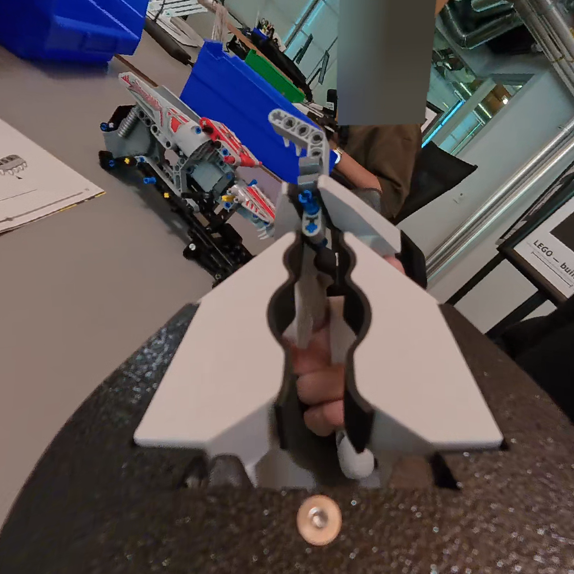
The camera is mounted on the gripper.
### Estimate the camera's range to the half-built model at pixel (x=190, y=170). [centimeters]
32.7 cm.

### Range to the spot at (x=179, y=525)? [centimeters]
5.3 cm.

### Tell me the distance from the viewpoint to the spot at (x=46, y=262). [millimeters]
218 mm.

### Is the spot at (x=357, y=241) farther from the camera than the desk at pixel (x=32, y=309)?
No.

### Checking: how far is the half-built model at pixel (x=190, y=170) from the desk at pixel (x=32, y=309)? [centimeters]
18.2 cm.

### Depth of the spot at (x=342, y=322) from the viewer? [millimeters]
207 mm.

